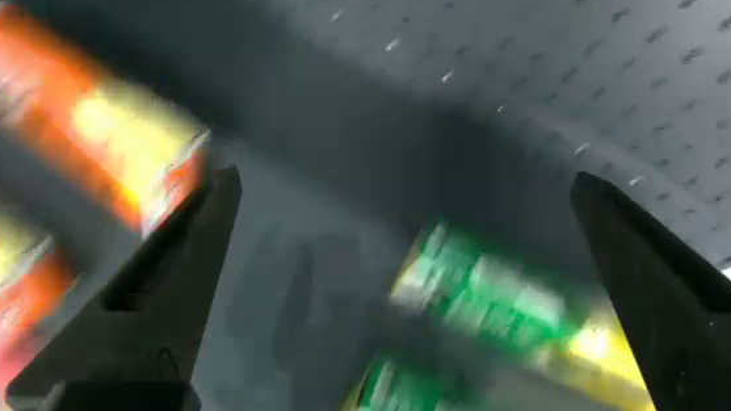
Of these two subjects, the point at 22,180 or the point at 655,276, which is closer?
the point at 655,276

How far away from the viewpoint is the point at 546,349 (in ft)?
0.859

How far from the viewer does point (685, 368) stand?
7.7 centimetres

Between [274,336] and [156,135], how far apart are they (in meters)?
0.131

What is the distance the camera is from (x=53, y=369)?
67mm

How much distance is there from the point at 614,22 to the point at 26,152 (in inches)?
14.78

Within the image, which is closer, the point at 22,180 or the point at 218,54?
the point at 22,180

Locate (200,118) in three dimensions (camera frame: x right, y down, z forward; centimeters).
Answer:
(-12.4, -6.5, 32.6)

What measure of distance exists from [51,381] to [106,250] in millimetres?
216

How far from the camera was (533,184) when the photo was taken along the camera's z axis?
356mm

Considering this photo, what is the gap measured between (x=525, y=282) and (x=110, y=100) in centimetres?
26.0

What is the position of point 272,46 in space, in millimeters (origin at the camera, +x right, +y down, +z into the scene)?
(-80, -137, 371)

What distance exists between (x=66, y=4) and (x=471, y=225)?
0.384m

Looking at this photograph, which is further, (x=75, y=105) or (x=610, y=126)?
(x=610, y=126)

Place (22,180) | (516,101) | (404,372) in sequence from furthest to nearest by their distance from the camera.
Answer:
(516,101), (22,180), (404,372)

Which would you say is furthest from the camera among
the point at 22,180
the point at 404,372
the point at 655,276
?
the point at 22,180

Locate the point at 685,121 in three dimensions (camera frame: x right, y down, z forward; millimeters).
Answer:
(216, -57, 281)

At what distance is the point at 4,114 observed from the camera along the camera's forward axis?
27.0 cm

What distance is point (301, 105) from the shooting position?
1.143 feet

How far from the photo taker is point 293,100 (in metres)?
0.349

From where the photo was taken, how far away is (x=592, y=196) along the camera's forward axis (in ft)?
0.368

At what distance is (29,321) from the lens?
21.6 centimetres

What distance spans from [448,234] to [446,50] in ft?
0.503
